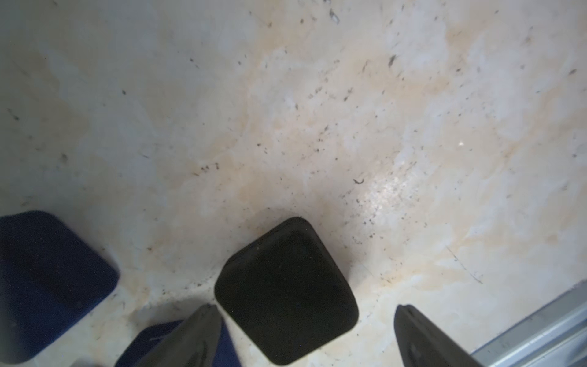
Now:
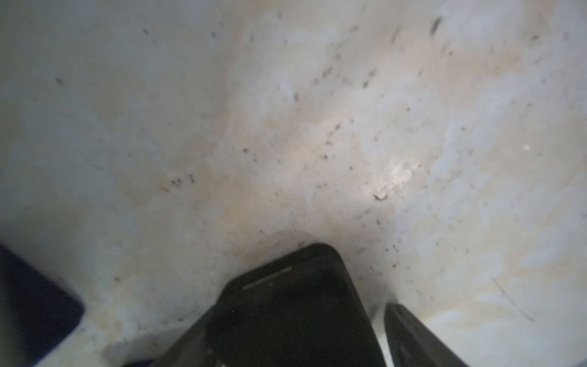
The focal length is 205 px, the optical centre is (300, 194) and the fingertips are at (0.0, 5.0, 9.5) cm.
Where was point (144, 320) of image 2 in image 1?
[168, 286]
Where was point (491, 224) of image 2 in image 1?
[441, 203]
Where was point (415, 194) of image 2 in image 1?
[383, 179]
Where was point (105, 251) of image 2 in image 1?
[142, 225]
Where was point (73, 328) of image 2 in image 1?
[108, 294]
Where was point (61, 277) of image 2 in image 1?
[103, 247]
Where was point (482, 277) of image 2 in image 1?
[438, 245]
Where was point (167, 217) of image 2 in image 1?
[195, 197]
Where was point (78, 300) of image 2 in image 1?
[115, 268]
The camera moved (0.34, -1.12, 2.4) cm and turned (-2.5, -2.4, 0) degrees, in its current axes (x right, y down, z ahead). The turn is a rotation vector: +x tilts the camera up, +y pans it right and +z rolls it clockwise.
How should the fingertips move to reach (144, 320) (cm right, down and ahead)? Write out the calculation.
Match in image 1: (168, 286)
Lens distortion: small
With the camera's turn undone = (168, 286) rotated by (2.5, 2.4, 0) degrees = (182, 273)
Parallax in y = 273 - 320 = -47 px
Pixels from centre = 273 - 194 = 79 px
Depth = (focal length * move down - pixels from centre * move ahead) / parallax = (205 * (-1.12) - 79 * 2.4) / (-47) = (-229.6 - 189.6) / (-47) = -419.2 / (-47) = 8.9 cm
Right of the camera ≈ -6.9 cm
Down from the camera ≈ 5.2 cm
Offset = (right, down, depth) - fingertips = (-6.9, 5.2, 8.9) - (0.0, 5.0, 9.5) = (-6.9, 0.2, -0.6) cm
Would closing now pinch that exact spot? no
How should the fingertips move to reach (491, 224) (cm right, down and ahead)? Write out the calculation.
Match in image 1: (441, 203)
Lens distortion: small
With the camera's turn undone = (441, 203) rotated by (2.5, 2.4, 0) degrees = (454, 194)
Parallax in x = 454 - 491 = -37 px
Pixels from centre = 454 - 300 = 154 px
Depth = (focal length * move right - pixels from centre * move ahead) / parallax = (205 * 0.34 - 154 * 2.4) / (-37) = (69.7 - 369.6) / (-37) = -299.9 / (-37) = 8.1 cm
Right of the camera = (x - centre x) * depth / focal length = (491 - 300) * 8.1 / 205 = 7.5 cm
Down from the camera = (y - centre y) * depth / focal length = (224 - 194) * 8.1 / 205 = 1.2 cm
Offset = (right, down, depth) - fingertips = (7.5, 1.2, 8.1) - (0.0, 5.0, 9.5) = (7.5, -3.8, -1.4) cm
Would closing now pinch that exact spot? no
